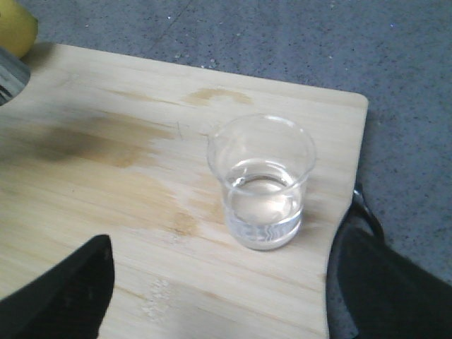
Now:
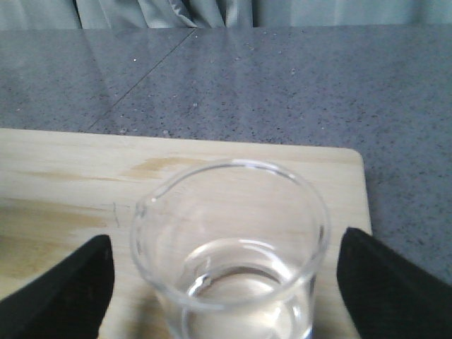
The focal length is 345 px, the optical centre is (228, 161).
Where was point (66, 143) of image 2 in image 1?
[136, 67]
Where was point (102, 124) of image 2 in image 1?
[160, 48]
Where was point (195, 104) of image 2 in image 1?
[238, 34]
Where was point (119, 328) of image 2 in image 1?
[186, 203]
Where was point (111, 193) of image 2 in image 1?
[175, 114]
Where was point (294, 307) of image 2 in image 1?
[293, 201]
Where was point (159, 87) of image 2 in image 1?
[207, 11]
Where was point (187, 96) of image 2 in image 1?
[232, 24]
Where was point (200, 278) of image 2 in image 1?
[239, 179]
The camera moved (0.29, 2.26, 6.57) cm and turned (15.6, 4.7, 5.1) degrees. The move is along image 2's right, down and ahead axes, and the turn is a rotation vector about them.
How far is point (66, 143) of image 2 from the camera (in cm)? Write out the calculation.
Match in image 1: (136, 67)
Lens distortion: small
Corrected for the turn = (136, 67) rotated by (-15.6, -4.7, -5.1) degrees = (105, 172)
Parallax in x = 105 − 66 = 39 px
Pixels from centre = 105 − 228 = -123 px
Depth = (focal length × move right − pixels from centre × move ahead) / parallax = (345 × 0.29 − (-123) × 6.57) / 39 = (100.05 − (-808.11)) / 39 = 908.16 / 39 = 23.3 cm
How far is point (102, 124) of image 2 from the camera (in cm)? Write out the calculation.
Match in image 1: (160, 48)
Lens distortion: small
Corrected for the turn = (160, 48) rotated by (-15.6, -4.7, -5.1) degrees = (128, 152)
Parallax in y = 152 − 124 = 28 px
Pixels from centre = 152 − 161 = -9 px
Depth = (focal length × move down − pixels from centre × move ahead) / parallax = (345 × 2.26 − (-9) × 6.57) / 28 = (779.7 − (-59.13)) / 28 = 838.83 / 28 = 30.0 cm
